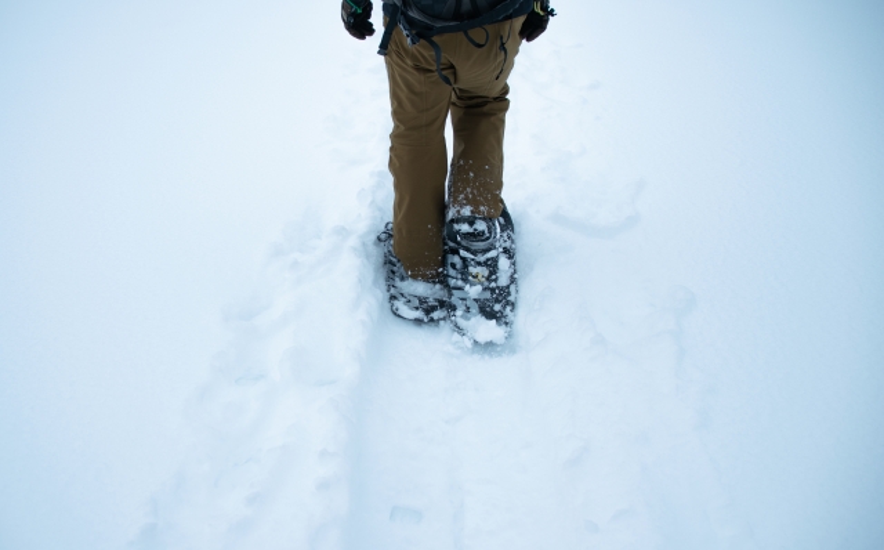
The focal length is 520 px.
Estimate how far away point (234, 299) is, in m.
1.602
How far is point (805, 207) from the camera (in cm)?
187.4
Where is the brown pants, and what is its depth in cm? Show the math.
Pixel: (428, 134)
Edge pixels: (417, 278), (470, 32)
Size in pixels = sqrt((470 - 417)^2 + (278 - 32)^2) = 252 px
True size: about 75.0 cm
Depth = focal length * true size / size in pixels = 520 * 75.0 / 252 = 154.8 cm
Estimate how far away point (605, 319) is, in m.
1.588
